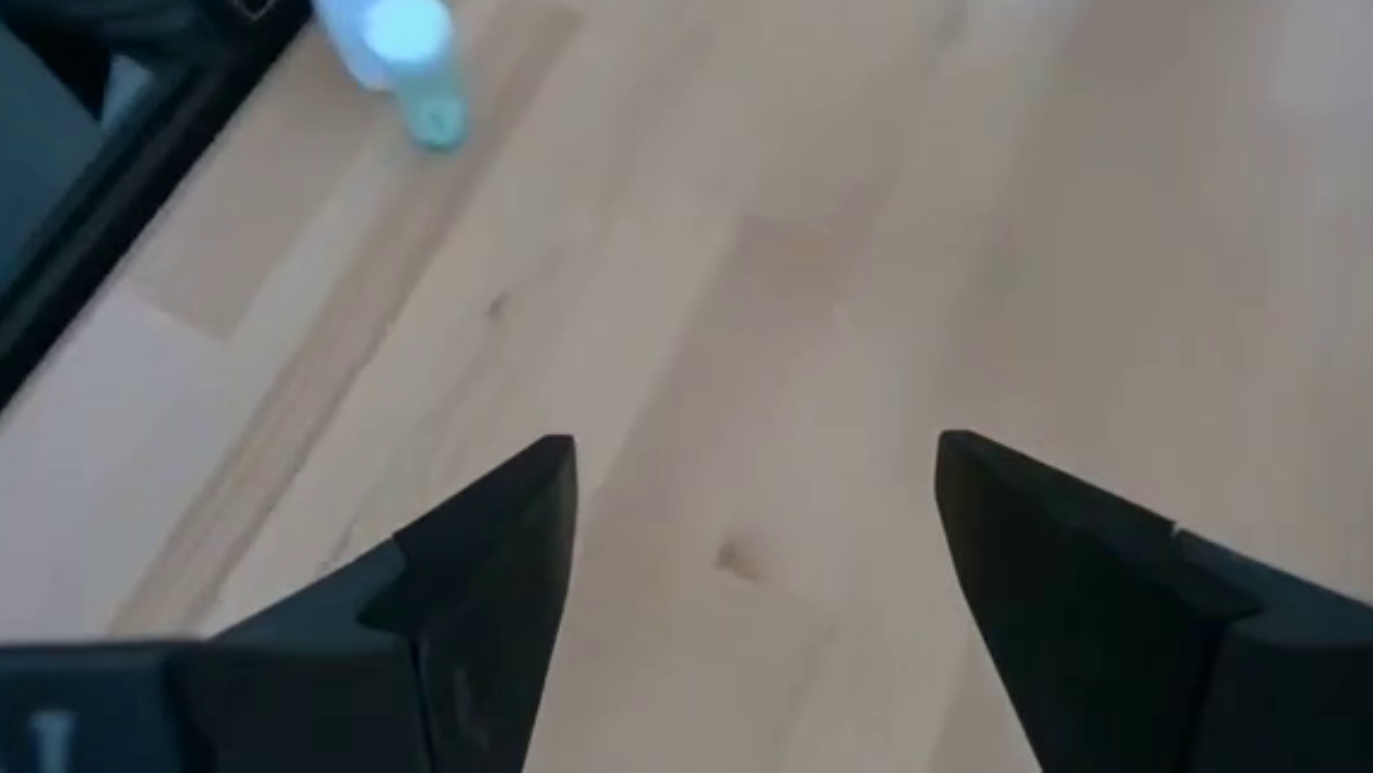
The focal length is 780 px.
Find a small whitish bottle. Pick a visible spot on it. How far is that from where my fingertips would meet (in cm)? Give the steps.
Where the fingertips would meet: pixel (775, 466), depth ≈ 10.9 cm
Small whitish bottle: pixel (406, 20), depth ≈ 24.5 cm
Forward = object depth − fingertip depth = 24.5 − 10.9 = 13.6 cm
Right of the fingertips ≈ -10.3 cm
Down from the fingertips ≈ -11.7 cm
Distance = √(forward² + right² + down²) = √(13.6² + (-10.3)² + (-11.7)²) = 20.7 cm
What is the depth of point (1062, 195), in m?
0.326
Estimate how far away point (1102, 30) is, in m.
0.352
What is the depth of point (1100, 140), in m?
0.336
